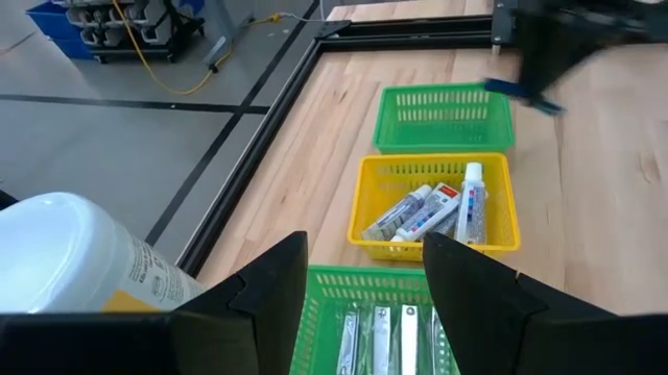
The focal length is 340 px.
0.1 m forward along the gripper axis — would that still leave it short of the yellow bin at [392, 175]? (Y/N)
Y
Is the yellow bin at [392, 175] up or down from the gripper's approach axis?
Down
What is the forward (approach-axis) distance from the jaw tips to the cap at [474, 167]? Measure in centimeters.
23.9 cm
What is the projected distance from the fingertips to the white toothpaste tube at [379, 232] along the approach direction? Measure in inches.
8.7 in
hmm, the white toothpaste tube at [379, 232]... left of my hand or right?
Right
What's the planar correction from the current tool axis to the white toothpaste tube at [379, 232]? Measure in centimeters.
Right 3.3 cm / down 10.7 cm
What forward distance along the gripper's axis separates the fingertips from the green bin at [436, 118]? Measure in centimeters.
37.5 cm
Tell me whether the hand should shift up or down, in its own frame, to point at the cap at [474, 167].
Down
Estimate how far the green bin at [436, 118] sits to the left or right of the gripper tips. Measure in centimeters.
Right 12.6 cm
